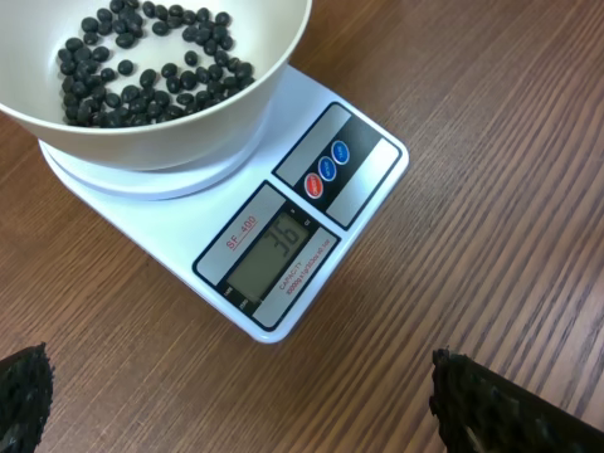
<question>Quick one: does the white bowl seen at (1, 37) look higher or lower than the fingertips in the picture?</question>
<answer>The white bowl seen at (1, 37) is higher in the picture.</answer>
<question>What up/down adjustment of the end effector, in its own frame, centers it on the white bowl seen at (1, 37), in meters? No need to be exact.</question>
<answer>Move the gripper 0.07 m up.</answer>
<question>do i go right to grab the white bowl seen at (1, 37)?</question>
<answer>no</answer>
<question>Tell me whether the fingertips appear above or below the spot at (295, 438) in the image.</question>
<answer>The fingertips appear above the spot at (295, 438) in the image.</answer>
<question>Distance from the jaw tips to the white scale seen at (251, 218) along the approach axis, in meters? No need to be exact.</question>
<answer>Looks like 0.14 m.</answer>
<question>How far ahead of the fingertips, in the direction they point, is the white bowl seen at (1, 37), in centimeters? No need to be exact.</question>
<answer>16 cm along the approach axis.</answer>
